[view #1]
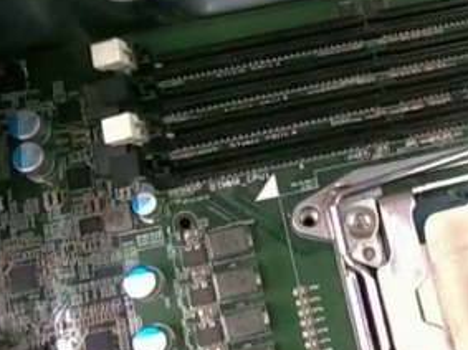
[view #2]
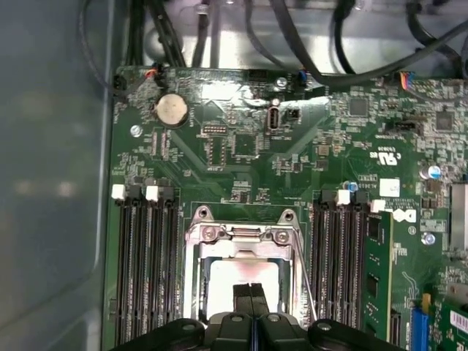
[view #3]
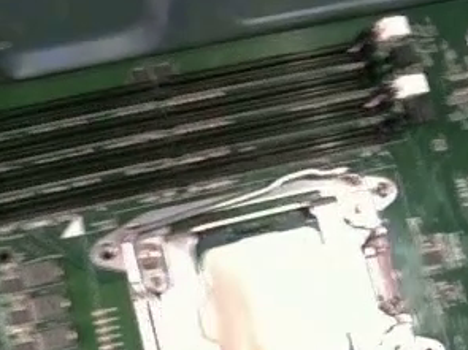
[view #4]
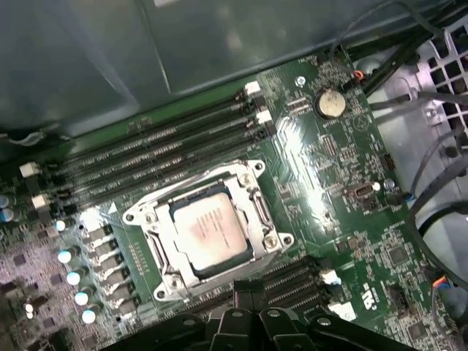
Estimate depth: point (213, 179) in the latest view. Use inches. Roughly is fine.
8 inches
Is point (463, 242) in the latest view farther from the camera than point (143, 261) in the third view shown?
yes
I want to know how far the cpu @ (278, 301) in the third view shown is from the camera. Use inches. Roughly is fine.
8 inches
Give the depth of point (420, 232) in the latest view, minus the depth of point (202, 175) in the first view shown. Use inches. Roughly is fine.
2 inches
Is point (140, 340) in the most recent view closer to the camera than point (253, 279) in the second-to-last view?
yes
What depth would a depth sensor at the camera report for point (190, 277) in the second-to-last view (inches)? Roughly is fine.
8 inches
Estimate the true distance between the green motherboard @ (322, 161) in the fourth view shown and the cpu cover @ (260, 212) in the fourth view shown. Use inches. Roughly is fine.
2 inches
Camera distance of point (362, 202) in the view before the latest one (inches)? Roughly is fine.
8 inches
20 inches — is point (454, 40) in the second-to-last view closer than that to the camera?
yes
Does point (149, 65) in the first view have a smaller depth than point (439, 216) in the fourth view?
yes
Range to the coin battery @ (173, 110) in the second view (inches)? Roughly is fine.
7 inches
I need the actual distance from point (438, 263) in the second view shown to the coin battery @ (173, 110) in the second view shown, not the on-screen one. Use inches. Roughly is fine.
8 inches
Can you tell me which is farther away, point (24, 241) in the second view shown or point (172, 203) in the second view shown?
point (172, 203) in the second view shown
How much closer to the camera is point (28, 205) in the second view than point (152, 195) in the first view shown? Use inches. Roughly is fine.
2 inches
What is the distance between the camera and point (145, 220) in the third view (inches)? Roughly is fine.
8 inches
